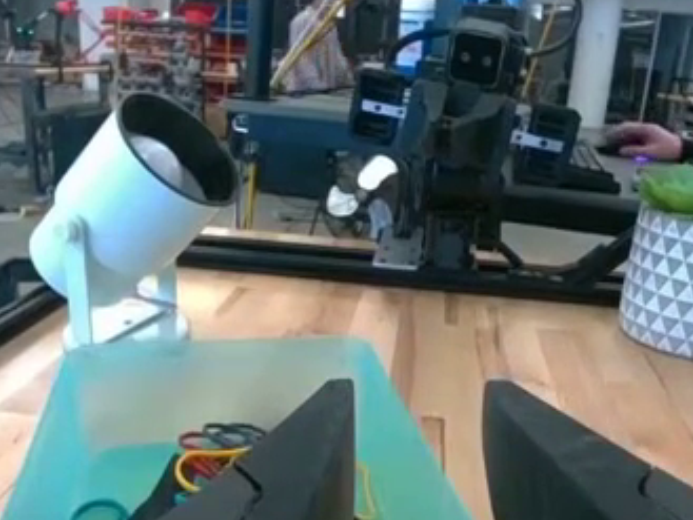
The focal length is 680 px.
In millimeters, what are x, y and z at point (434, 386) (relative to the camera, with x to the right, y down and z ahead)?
(69, 98, 523)

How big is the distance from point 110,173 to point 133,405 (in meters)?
0.16

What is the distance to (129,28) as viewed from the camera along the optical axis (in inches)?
150.12

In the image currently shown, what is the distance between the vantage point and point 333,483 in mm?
74

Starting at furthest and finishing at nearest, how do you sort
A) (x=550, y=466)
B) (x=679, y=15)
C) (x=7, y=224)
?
(x=679, y=15), (x=7, y=224), (x=550, y=466)

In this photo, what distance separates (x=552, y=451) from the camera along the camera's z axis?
78 millimetres

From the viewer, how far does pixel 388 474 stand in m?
0.35

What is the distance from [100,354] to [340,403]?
348 mm

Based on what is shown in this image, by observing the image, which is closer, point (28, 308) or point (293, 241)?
point (28, 308)

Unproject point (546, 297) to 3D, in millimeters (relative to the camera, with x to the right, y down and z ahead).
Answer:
(208, 40, 705)

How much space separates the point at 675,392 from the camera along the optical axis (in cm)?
52.6

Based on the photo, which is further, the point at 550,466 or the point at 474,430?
the point at 474,430

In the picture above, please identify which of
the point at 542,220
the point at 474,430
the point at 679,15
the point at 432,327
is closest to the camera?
the point at 474,430

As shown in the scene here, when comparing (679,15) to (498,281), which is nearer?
(498,281)

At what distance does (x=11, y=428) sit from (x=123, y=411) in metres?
0.08

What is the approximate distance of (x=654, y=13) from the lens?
12.033 ft

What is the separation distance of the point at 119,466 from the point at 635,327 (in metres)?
0.47

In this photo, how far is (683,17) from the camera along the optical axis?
11.958 ft

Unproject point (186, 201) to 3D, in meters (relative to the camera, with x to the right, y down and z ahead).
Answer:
(-0.111, -0.041, 0.481)

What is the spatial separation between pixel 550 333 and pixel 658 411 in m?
0.14

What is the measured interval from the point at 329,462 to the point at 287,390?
361 millimetres

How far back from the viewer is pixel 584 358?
57.4cm

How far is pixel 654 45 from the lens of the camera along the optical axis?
146.00 inches
